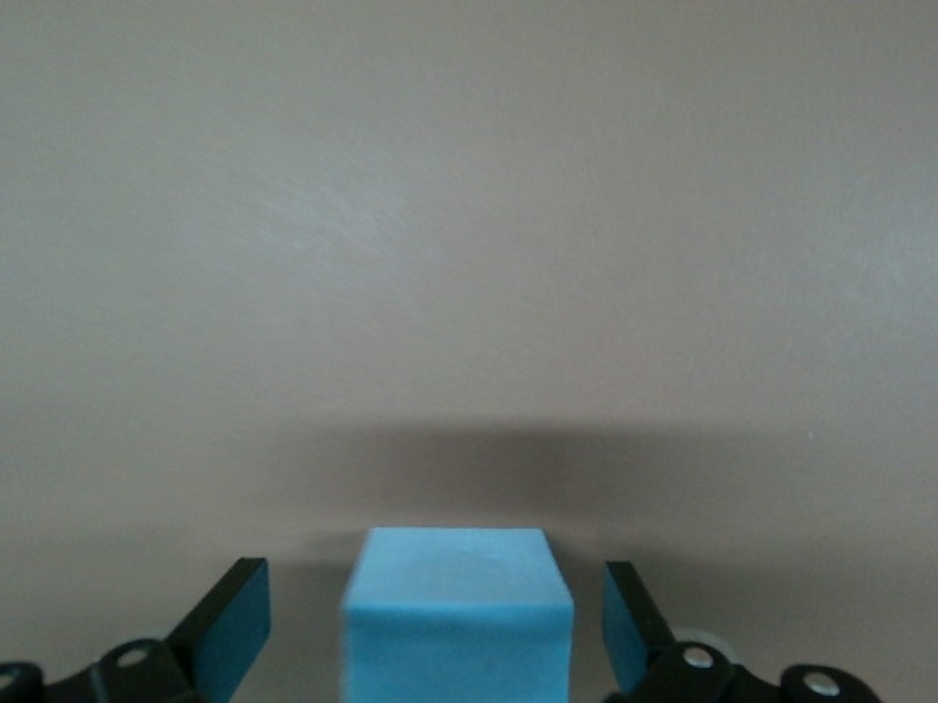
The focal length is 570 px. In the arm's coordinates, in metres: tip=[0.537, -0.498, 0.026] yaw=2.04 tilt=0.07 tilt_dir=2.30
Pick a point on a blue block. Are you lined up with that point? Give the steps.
Blue block: pixel (458, 615)
Where the gripper would land: (437, 572)
Gap right in the picture ≈ 0.005 m
Gap up in the picture ≈ 0.003 m
Picture right, in the arm's axes = (cos(yaw), sin(yaw)) = (cos(2.04), sin(2.04)) = (-0.452, 0.892)
Picture up, in the arm's axes = (-sin(yaw), cos(yaw)) = (-0.892, -0.452)
Move = gap right · picture right + gap up · picture up = 0.005 · (-0.452, 0.892) + 0.003 · (-0.892, -0.452) = (-0.005, 0.003) m
Target = tip + move = (0.537, -0.498) + (-0.005, 0.003) = (0.532, -0.495) m
Distance to move = √((-0.005)² + 0.003²) = 0.006 m
Lined up (within 0.02 m)? 0.006 < 0.02, so yes
